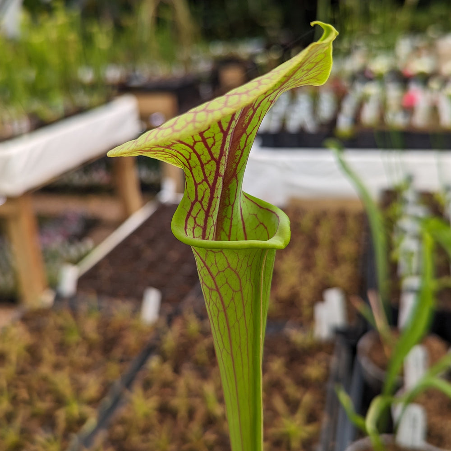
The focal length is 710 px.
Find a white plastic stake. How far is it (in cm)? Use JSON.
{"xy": [329, 313], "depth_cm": 76.1}
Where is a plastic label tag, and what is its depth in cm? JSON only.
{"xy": [415, 365], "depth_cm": 64.8}
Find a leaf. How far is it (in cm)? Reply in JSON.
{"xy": [373, 224], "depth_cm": 65.8}
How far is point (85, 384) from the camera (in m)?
0.722
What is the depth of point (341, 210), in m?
1.117
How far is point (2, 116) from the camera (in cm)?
108.5
